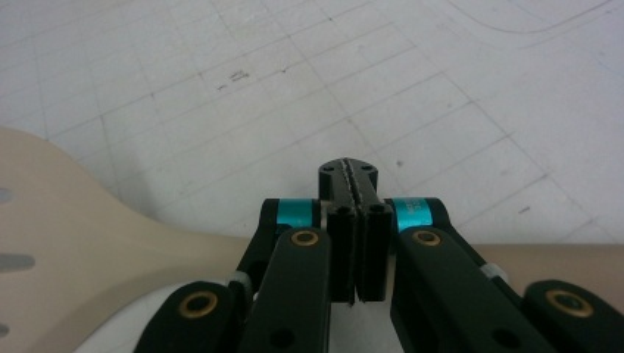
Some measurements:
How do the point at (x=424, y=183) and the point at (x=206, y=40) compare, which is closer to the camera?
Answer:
point at (x=424, y=183)
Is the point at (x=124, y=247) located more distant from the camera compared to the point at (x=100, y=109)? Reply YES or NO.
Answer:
NO
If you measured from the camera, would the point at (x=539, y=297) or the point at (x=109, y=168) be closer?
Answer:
point at (x=539, y=297)
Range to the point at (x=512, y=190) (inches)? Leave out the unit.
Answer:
4.4
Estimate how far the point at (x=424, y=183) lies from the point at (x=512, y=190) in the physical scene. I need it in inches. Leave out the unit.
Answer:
1.2
